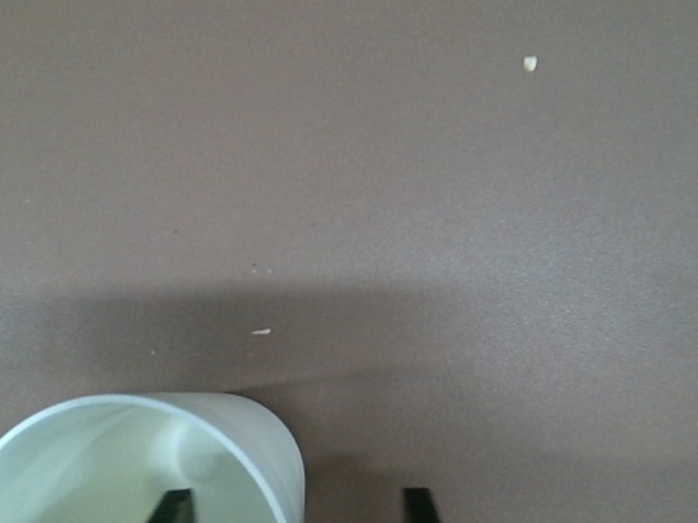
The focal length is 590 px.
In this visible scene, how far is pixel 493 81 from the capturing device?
201mm

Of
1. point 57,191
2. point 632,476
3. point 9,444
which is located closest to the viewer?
point 9,444

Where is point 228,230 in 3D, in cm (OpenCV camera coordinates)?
(-4.1, -1.0, 20.2)

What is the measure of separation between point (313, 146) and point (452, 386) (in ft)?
0.303

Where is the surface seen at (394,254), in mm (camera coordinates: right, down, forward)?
(15, -2, 197)

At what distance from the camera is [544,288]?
0.193 m

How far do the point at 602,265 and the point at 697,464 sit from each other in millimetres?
69

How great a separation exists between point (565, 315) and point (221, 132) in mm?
130

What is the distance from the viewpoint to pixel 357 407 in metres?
0.193

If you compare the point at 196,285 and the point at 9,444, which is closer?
the point at 9,444

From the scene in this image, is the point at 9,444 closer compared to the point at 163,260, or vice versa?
the point at 9,444

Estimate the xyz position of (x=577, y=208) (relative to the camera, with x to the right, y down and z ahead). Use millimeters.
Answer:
(74, -17, 195)

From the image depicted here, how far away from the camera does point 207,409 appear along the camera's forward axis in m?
0.133

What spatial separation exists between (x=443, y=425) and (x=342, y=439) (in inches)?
1.31

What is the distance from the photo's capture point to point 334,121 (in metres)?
0.203

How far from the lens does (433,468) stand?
189 mm

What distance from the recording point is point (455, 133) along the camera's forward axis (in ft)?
0.655

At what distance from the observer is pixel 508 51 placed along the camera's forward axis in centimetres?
20.1

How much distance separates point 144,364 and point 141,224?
4.8 centimetres

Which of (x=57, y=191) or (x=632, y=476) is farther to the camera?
(x=57, y=191)

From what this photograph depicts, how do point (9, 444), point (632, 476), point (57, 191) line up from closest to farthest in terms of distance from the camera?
point (9, 444)
point (632, 476)
point (57, 191)

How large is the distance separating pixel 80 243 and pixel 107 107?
0.160 ft

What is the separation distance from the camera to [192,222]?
203 millimetres
